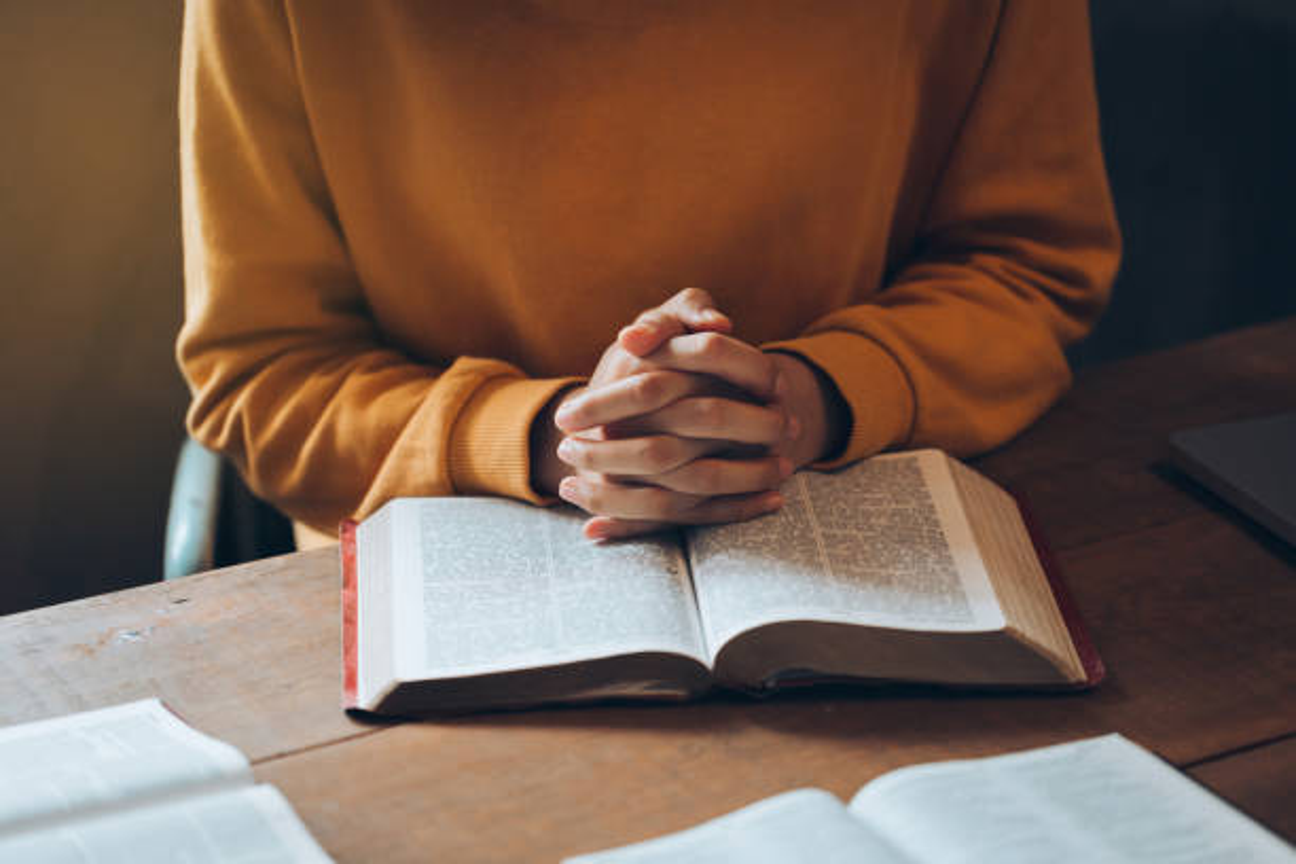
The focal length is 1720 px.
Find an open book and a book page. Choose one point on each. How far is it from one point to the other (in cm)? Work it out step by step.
Open book: at (706, 598), depth ≈ 69.9 cm
Book page: at (530, 591), depth ≈ 70.8 cm
Offset in the image plane ≈ 7.2 cm
Depth offset = 70.8 - 69.9 = 0.9 cm
Total distance = √(offset in the image plane² + depth offset²) = √(7.2² + 0.9²) = 7.3 cm
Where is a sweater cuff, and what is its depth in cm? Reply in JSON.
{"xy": [860, 390], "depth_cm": 80.0}
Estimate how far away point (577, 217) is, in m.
0.85
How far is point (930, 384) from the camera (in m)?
0.83
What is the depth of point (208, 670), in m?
0.70
